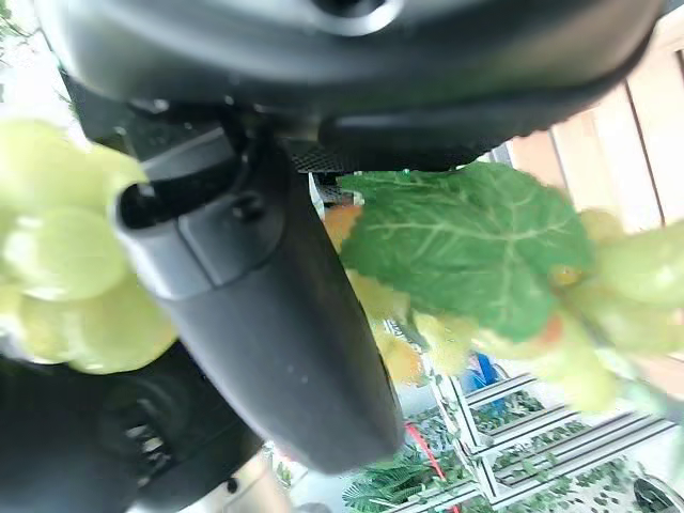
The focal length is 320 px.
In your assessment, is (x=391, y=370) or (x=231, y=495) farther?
(x=231, y=495)

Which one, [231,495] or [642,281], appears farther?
[231,495]

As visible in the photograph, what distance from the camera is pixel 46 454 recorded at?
0.395 feet

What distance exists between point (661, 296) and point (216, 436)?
0.183 metres

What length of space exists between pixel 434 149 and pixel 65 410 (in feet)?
0.530

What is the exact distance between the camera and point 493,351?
3.54 inches

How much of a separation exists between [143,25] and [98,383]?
15.2 cm

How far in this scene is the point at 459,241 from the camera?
8.5 centimetres

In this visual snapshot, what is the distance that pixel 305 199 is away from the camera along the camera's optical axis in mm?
62

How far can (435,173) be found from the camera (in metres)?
0.089

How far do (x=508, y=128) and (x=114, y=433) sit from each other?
7.08 inches

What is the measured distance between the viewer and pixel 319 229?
2.58 inches

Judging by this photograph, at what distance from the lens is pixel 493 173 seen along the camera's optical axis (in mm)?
86

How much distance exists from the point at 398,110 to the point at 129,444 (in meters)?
0.170

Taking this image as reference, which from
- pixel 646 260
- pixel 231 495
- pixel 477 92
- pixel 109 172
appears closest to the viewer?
pixel 477 92

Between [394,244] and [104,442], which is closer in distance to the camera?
[394,244]

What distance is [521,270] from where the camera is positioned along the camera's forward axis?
0.266 ft

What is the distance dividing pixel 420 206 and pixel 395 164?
0.015 meters

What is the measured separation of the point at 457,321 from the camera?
8.9 cm

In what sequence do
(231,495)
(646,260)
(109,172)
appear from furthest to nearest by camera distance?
(231,495) → (109,172) → (646,260)

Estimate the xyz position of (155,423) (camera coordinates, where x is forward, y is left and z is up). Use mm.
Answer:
(153, 87, -74)

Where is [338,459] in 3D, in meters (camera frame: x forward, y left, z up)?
(0.079, 0.001, -0.046)

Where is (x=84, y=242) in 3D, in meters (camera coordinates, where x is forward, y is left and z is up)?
(0.104, 0.082, 0.008)
